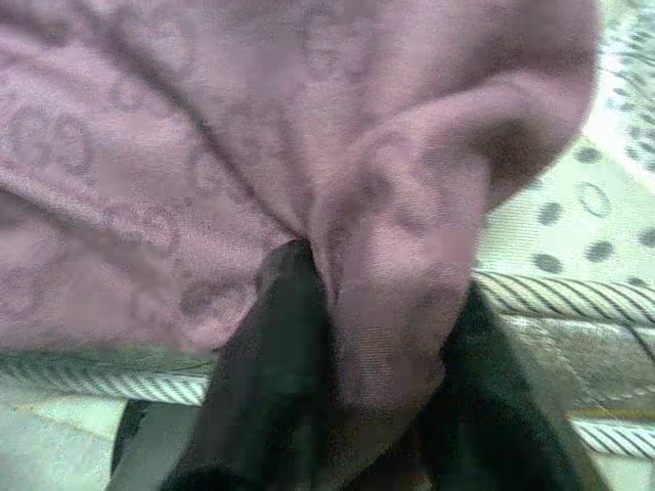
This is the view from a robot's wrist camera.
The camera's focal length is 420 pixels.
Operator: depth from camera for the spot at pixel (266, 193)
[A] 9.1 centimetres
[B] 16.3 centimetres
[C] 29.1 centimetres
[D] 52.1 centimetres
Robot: A
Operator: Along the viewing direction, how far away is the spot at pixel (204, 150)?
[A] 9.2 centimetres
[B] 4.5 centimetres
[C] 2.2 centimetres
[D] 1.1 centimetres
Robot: A
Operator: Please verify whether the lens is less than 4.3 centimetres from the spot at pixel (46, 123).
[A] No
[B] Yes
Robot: A
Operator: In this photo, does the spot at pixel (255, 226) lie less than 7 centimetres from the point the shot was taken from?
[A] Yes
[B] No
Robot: B
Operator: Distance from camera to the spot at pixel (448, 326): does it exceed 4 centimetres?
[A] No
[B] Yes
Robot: B
